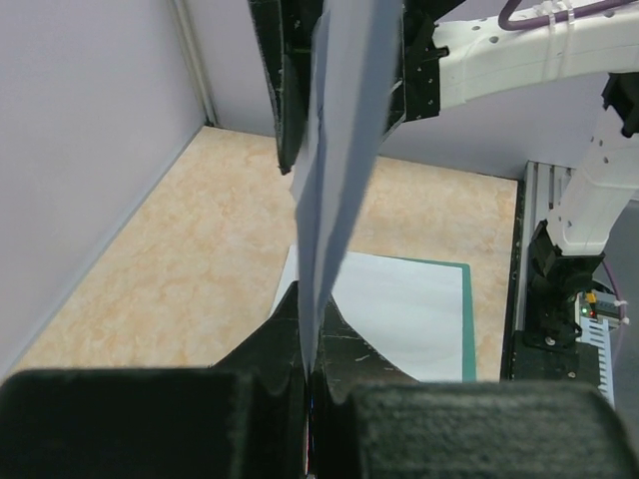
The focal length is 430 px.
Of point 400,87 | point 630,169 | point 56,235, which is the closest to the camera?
point 400,87

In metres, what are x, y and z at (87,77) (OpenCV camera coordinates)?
(-0.385, -0.269, 0.700)

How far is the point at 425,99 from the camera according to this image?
370 mm

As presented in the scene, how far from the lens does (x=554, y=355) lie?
620mm

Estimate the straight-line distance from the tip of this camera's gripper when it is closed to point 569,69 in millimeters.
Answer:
347

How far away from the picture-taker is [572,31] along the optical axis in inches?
13.53

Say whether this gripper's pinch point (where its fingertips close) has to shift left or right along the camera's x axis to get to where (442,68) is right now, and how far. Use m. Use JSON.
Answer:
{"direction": "right", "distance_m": 0.105}

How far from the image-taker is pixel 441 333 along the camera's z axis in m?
0.66

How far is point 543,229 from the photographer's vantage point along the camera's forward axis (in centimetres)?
60.3

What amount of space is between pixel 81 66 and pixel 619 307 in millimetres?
929

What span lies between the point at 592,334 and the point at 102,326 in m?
0.76

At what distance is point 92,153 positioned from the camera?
0.74 metres

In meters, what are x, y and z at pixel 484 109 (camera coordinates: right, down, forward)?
(0.316, -0.250, 0.833)

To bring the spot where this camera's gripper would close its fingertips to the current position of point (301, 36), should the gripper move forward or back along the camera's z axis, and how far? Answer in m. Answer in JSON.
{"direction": "forward", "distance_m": 0.118}

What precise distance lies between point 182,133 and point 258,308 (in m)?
0.50

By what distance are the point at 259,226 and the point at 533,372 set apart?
0.51 m

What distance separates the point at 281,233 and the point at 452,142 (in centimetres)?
41.4

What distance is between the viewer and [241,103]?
1.02 meters

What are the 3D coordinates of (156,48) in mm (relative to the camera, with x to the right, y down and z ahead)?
(-324, -379, 841)

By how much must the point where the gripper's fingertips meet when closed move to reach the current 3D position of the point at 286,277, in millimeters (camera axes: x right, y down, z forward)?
(-54, 47, 592)

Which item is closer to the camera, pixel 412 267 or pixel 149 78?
pixel 412 267

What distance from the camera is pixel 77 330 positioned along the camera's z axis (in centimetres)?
69.5

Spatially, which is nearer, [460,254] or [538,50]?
[538,50]

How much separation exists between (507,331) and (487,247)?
16.0 cm

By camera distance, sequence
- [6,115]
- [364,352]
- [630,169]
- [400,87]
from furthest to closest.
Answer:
[6,115] > [630,169] > [400,87] > [364,352]

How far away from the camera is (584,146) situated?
2.701 feet

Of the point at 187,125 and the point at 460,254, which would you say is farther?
the point at 187,125
